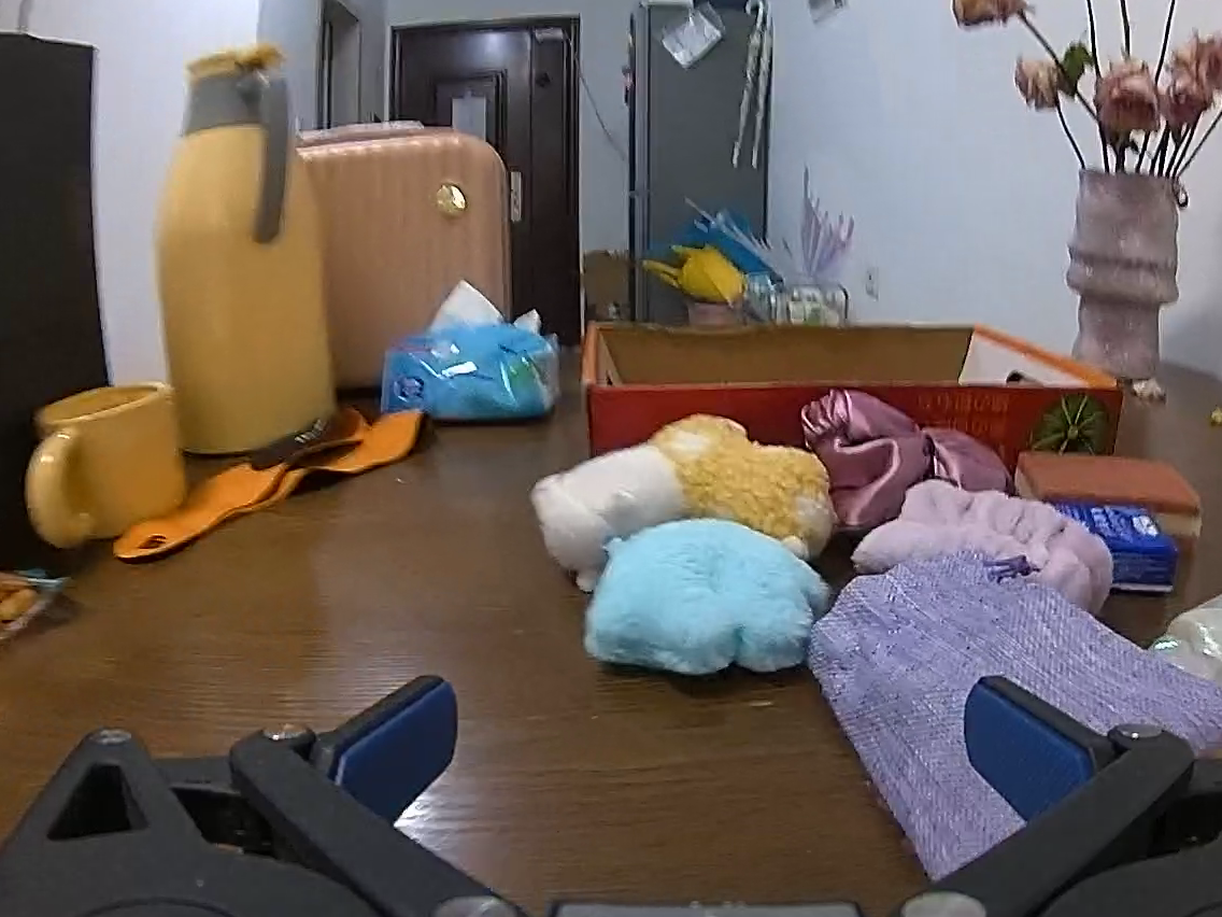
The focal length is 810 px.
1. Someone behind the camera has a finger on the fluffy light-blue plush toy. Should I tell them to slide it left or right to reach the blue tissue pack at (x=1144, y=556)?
right
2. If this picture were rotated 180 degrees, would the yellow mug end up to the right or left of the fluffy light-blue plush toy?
right
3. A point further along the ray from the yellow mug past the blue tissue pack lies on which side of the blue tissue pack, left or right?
right
